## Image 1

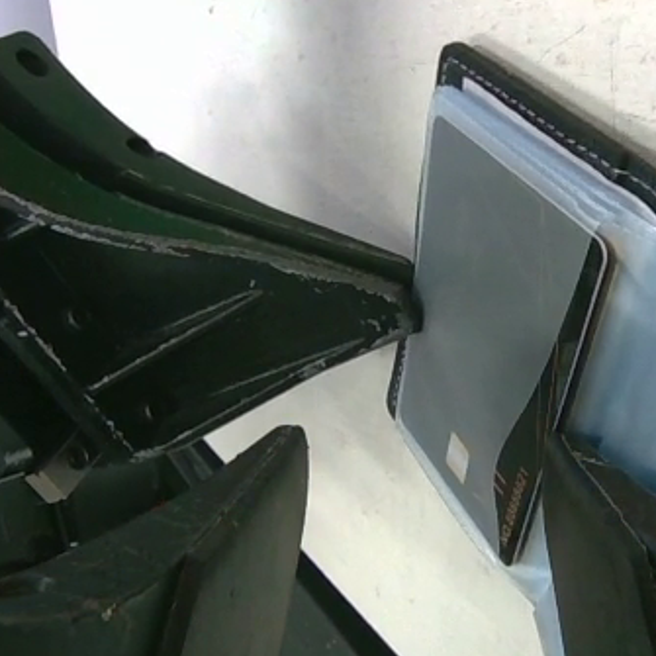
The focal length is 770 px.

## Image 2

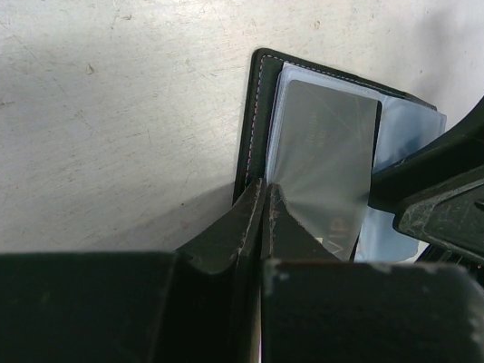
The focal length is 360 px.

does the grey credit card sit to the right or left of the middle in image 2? right
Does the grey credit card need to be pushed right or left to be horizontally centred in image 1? left
